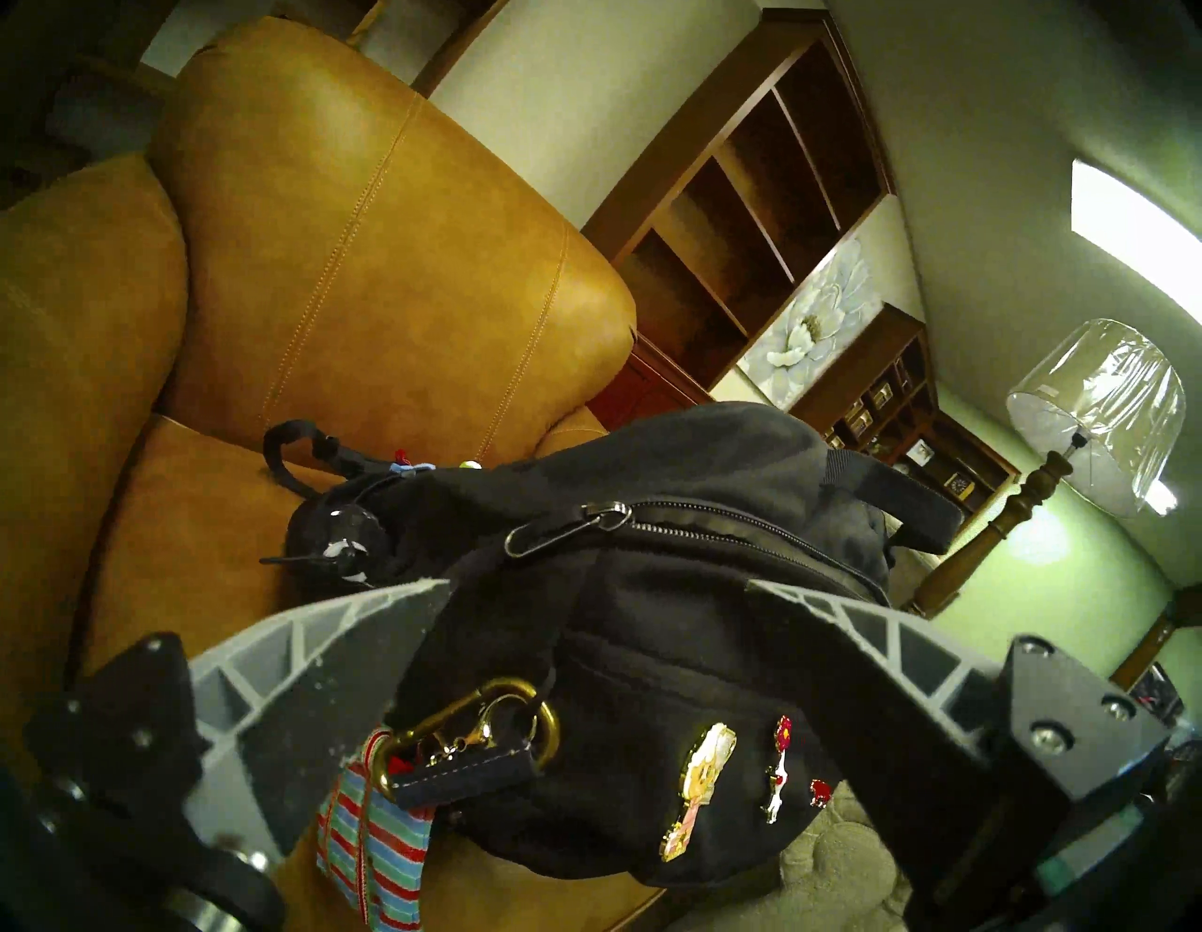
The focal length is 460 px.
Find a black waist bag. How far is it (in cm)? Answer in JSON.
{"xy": [603, 561], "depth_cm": 15.1}
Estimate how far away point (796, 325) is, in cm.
262.3
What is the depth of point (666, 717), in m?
0.146
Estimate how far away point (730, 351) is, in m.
2.160
